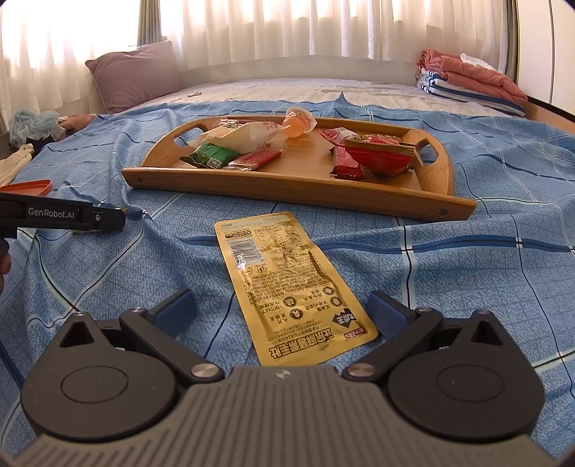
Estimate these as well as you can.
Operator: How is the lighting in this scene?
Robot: Bright, soft daylight
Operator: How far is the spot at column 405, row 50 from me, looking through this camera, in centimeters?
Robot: 119.3 centimeters
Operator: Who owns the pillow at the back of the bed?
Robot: Can't tell from the photo
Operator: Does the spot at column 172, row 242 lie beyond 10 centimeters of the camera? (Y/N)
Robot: Y
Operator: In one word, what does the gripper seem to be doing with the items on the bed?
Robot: Sorting
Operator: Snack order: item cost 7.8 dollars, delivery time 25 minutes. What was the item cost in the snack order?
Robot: The item cost was 7.8 dollars.
